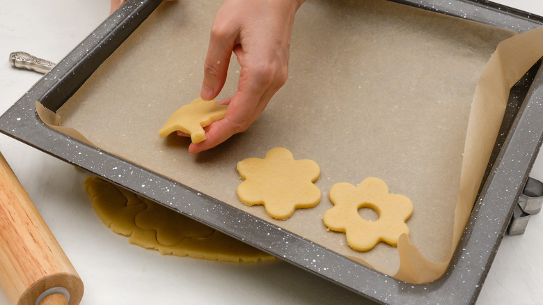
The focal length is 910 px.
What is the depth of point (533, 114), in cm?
75.8
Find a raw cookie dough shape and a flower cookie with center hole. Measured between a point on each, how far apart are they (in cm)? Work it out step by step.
Raw cookie dough shape: at (146, 237), depth ≈ 77.5 cm
Flower cookie with center hole: at (361, 225), depth ≈ 73.5 cm
Offset in the image plane ≈ 18.0 cm
Depth offset = 77.5 − 73.5 = 4.0 cm
Distance = √(offset in the image plane² + depth offset²) = √(18.0² + 4.0²) = 18.4 cm
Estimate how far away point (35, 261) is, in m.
0.683
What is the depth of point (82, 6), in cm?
101.1
